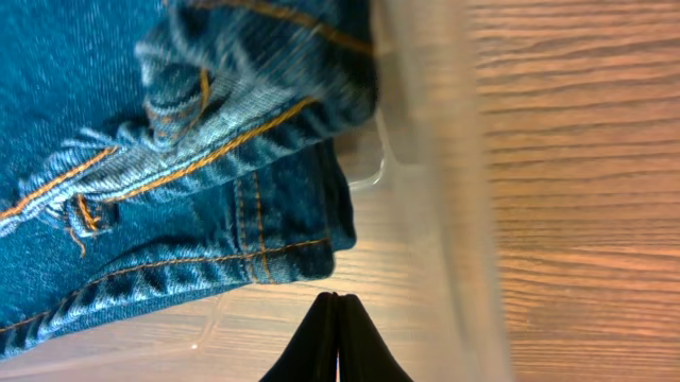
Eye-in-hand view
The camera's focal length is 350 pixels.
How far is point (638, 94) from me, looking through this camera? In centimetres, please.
17.2 centimetres
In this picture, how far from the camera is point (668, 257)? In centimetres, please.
21.1 centimetres
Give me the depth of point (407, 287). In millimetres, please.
236 millimetres
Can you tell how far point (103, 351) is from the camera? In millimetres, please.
290 millimetres
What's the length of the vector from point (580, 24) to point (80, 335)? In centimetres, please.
40.3 centimetres
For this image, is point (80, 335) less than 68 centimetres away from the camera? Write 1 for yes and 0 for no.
1
